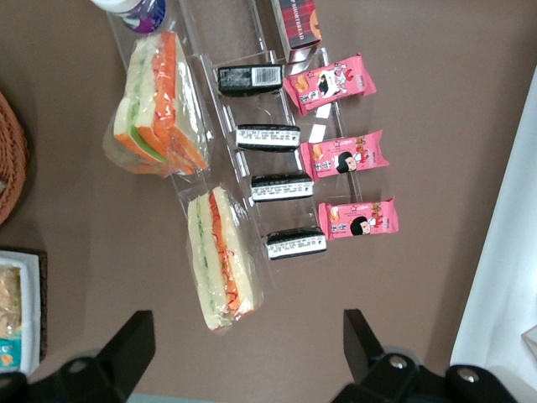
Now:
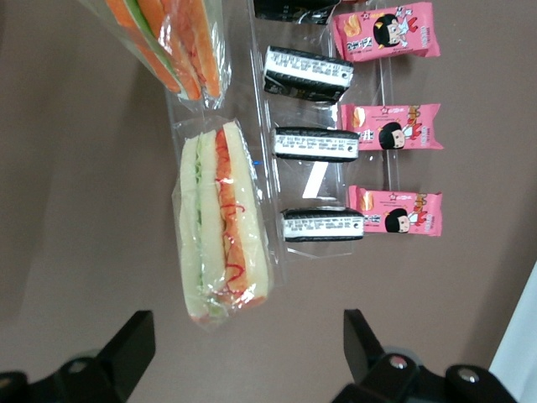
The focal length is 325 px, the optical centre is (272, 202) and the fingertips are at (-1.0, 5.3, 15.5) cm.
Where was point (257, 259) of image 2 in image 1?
[245, 286]
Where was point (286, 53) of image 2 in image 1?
[250, 128]
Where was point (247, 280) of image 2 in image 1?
[240, 300]
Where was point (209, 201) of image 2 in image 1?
[210, 249]
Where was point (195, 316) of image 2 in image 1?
[211, 328]
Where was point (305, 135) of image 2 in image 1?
[273, 184]
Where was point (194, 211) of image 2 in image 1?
[201, 258]
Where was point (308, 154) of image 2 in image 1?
[277, 198]
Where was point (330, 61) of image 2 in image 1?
[282, 129]
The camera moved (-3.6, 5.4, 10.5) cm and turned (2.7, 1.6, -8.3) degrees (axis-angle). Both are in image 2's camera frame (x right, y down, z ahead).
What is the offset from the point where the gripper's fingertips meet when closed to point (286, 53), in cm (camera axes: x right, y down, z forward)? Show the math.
Match in image 1: (250, 128)
Lens distortion: small
With the camera's turn undone = (250, 128) rotated by (-2.7, -1.6, 8.3) degrees = (251, 141)
Disparity in y = 141 - 53 = 88 px
Pixels from centre = 141 - 202 = -61 px
Depth = (focal length * move down - pixels from centre * move ahead) / disparity = (325 * 5.4 - (-61) * 10.5) / 88 = (1755 - (-640.5)) / 88 = 2395.5 / 88 = 27.2 cm
Right of the camera = (x - centre x) * depth / focal length = (286 - 272) * 27.2 / 325 = 1.2 cm
Down from the camera = (y - centre y) * depth / focal length = (53 - 202) * 27.2 / 325 = -12.5 cm
Offset = (right, down, depth) - fingertips = (1.2, -12.5, 27.2) - (-1.0, 5.3, 15.5) = (2.2, -17.8, 11.7) cm
Between the fingers? no
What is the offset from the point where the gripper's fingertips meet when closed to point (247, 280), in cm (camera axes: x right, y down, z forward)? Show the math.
Match in image 1: (240, 300)
Lens distortion: small
With the camera's turn undone = (240, 300) rotated by (-2.7, -1.6, 8.3) degrees = (215, 311)
Disparity in x = 215 - 247 = -32 px
Pixels from centre = 215 - 272 = -57 px
Depth = (focal length * move right - pixels from centre * move ahead) / disparity = (325 * (-3.6) - (-57) * 10.5) / (-32) = (-1170 - (-598.5)) / (-32) = -571.5 / (-32) = 17.9 cm
Right of the camera = (x - centre x) * depth / focal length = (247 - 272) * 17.9 / 325 = -1.4 cm
Down from the camera = (y - centre y) * depth / focal length = (280 - 202) * 17.9 / 325 = 4.3 cm
Offset = (right, down, depth) - fingertips = (-1.4, 4.3, 17.9) - (-1.0, 5.3, 15.5) = (-0.4, -1.0, 2.4) cm
Between the fingers? no
